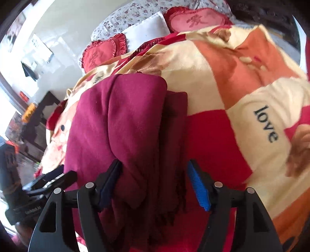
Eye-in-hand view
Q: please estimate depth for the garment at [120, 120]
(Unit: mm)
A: It's about 126 mm away.
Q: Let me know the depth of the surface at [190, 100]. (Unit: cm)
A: Roughly 15.8 cm.
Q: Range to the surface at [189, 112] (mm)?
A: 150 mm.
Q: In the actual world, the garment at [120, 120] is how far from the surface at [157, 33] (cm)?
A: They're about 67.6 cm apart.
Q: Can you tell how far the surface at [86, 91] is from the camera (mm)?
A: About 190 mm from the camera.
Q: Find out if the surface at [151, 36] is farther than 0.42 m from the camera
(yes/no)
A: yes
